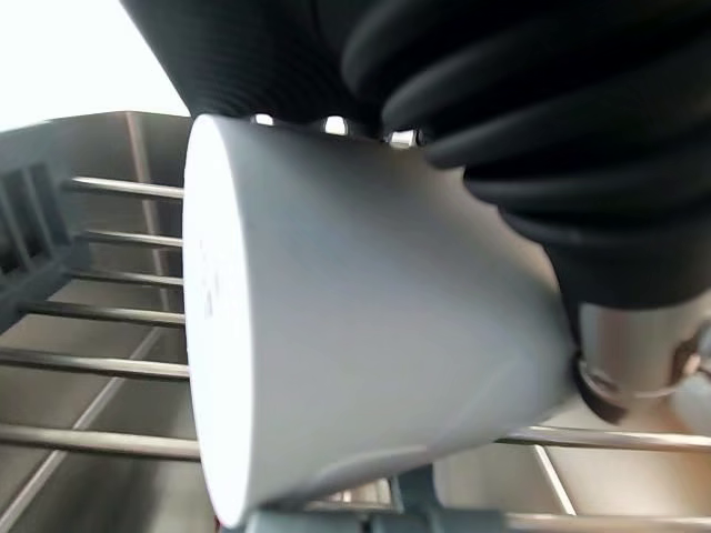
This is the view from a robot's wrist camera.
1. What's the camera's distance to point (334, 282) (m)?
Approx. 0.063 m
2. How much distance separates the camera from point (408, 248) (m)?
Approx. 0.068 m
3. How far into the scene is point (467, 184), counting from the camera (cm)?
Approx. 6.0 cm
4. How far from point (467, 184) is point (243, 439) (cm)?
Approx. 6.0 cm
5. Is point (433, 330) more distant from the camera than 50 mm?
Yep
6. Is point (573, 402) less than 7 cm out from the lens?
Nope
